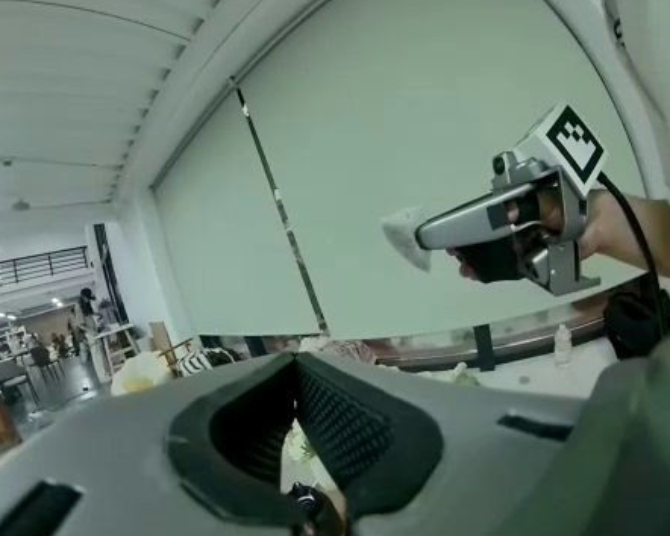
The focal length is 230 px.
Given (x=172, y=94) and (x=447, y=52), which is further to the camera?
(x=172, y=94)

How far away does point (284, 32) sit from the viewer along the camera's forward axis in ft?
3.139

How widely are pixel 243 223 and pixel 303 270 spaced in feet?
1.864

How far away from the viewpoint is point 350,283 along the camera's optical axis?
1.266 m

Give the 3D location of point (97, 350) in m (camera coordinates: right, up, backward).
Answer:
(-3.295, -1.343, -2.161)

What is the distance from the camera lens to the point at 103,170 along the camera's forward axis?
1602 mm

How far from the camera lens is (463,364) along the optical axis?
1.097 m

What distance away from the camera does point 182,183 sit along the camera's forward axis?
1.730m

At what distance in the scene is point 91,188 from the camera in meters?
1.729

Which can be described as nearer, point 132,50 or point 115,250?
point 132,50

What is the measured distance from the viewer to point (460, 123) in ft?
2.732

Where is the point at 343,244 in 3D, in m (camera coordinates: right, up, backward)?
(0.046, 0.125, -1.225)

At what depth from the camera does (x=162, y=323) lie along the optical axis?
2.210 m

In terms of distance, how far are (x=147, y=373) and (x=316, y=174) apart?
3.074 metres

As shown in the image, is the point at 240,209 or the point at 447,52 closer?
the point at 447,52

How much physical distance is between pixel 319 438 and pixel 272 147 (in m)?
1.459

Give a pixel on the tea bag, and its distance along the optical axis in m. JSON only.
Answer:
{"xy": [407, 235], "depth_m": 0.215}

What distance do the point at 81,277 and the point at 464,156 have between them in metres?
8.577
